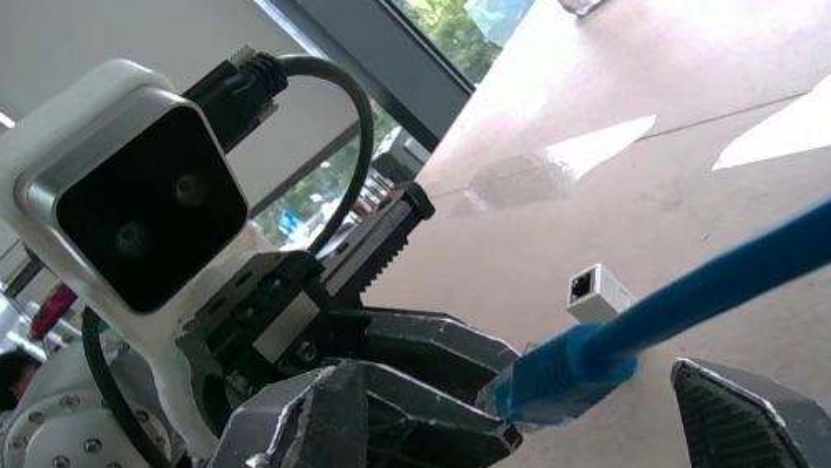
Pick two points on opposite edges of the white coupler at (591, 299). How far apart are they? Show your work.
Physical size ≈ 2.5 cm
Endpoints: (574, 317), (614, 277)
Apparent size = √((614 - 574)² + (317 - 277)²) = 57 px
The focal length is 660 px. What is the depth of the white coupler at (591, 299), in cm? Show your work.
Distance from the camera = focal length × physical size / apparent size = 660 × 2.5 / 57 = 28.9 cm
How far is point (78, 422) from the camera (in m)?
0.226
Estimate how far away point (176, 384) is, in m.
0.179
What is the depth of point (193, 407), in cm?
18.0
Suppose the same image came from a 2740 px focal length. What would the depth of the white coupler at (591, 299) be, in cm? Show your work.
Distance from the camera = focal length × physical size / apparent size = 2740 × 2.5 / 57 = 120.2 cm
